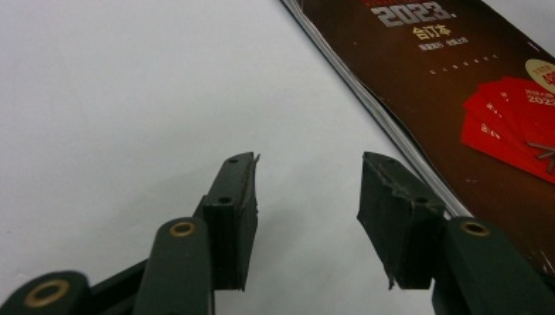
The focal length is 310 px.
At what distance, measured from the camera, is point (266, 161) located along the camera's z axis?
146mm

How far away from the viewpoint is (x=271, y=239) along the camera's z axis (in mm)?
125

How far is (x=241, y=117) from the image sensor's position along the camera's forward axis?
0.515 ft

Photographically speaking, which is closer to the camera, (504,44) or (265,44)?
(265,44)

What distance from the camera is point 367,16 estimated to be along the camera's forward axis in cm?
22.7

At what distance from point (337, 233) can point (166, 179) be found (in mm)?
77

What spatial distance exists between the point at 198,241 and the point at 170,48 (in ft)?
0.462

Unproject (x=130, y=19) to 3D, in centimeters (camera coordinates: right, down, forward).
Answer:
(-8.5, -8.1, 17.9)

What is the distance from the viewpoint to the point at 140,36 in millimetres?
173

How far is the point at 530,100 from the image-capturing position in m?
0.213

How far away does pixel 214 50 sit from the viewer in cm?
18.0

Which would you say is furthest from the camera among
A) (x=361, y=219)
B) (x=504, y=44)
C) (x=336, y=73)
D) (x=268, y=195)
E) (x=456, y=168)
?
(x=504, y=44)

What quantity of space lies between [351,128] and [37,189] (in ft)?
0.473

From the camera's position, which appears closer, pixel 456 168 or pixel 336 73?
pixel 456 168

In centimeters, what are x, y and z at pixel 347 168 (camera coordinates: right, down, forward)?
(3.5, 0.5, 15.3)

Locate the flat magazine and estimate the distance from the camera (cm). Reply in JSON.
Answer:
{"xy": [480, 75], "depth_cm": 21.6}

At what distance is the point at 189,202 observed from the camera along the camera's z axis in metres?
0.127

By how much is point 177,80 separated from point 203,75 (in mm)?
14
